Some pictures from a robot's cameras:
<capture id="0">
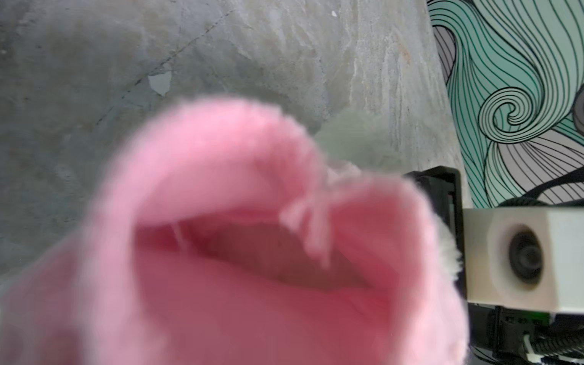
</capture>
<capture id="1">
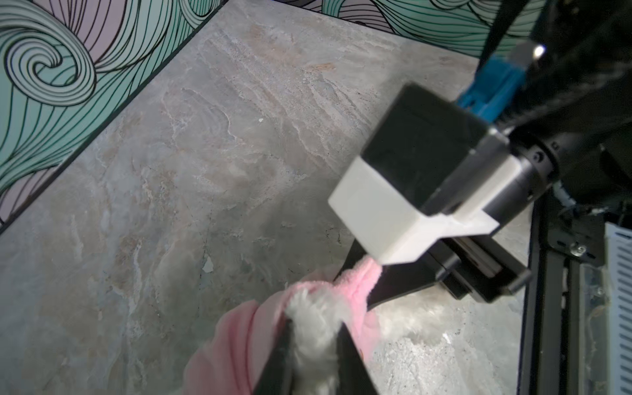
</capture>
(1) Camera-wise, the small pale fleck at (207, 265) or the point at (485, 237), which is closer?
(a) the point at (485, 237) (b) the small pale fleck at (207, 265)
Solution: (a)
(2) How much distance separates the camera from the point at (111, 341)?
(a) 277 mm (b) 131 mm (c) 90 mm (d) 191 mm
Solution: (a)
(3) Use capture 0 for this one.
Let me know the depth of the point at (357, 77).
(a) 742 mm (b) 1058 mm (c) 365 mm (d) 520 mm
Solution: (c)
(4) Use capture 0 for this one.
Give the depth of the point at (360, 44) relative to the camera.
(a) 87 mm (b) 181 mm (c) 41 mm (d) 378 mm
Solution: (d)
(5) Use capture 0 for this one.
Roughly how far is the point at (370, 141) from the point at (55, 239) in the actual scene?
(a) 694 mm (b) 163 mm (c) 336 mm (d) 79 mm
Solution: (c)
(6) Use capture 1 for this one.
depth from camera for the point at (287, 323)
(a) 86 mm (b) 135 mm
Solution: (a)
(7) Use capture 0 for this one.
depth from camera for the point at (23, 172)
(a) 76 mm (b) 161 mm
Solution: (b)
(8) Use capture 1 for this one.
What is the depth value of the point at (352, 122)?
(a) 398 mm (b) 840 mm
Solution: (a)
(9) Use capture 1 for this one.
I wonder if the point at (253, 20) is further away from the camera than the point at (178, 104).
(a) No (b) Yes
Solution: (b)
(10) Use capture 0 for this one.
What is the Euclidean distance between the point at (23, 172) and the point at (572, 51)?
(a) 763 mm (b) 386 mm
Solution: (a)
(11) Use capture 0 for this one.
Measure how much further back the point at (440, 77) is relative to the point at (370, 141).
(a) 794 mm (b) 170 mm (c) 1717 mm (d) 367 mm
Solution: (b)
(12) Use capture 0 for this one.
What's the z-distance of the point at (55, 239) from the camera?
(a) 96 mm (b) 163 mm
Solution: (b)
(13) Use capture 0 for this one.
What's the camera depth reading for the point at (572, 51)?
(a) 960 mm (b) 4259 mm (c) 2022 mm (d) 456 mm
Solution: (d)
